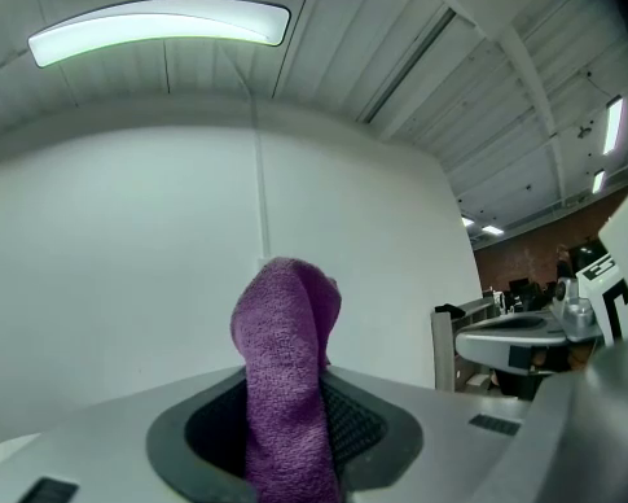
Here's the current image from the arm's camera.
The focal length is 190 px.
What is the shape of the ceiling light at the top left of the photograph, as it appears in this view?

A long, slightly curved strip

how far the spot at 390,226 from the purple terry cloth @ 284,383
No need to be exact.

About 1213 mm, straight-line.

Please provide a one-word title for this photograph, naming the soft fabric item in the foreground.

Cloth

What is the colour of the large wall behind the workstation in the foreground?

The wall is white.

